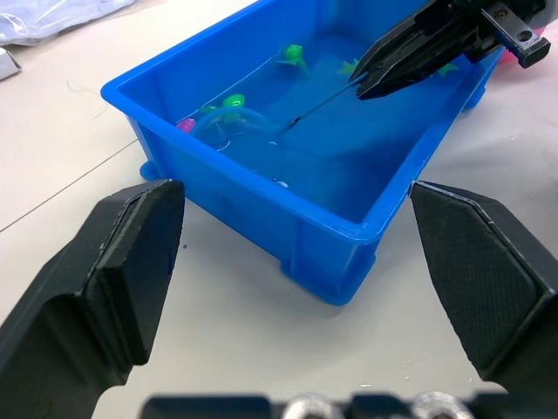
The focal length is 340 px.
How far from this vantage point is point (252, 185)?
16.7 centimetres

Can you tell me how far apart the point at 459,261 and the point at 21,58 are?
1.659 ft

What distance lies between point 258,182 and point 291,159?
0.315ft

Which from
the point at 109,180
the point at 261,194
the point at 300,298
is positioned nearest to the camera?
the point at 261,194

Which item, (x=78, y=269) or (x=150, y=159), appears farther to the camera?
(x=150, y=159)

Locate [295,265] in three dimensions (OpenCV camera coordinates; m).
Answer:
(0.010, 0.034, 0.204)

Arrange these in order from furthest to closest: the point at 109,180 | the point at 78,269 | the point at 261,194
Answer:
1. the point at 109,180
2. the point at 261,194
3. the point at 78,269

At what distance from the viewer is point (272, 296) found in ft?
0.689

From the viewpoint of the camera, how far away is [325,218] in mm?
154

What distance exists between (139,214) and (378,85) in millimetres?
202

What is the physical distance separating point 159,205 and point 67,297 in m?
0.027

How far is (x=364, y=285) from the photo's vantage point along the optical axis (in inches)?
8.36

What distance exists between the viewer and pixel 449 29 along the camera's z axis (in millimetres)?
202

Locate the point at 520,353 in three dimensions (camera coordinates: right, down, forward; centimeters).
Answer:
(4.4, 2.6, 6.1)

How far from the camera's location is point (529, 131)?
29.8 centimetres

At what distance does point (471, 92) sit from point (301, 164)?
0.118 m

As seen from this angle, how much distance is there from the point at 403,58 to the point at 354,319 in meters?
0.163

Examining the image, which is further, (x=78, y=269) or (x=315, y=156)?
(x=315, y=156)

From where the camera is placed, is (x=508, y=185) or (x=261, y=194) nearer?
(x=261, y=194)

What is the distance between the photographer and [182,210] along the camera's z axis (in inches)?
3.79

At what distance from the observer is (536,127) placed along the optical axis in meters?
0.301

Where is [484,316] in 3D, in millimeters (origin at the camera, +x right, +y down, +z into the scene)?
(41, 21, 67)

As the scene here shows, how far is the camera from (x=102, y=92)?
216 millimetres
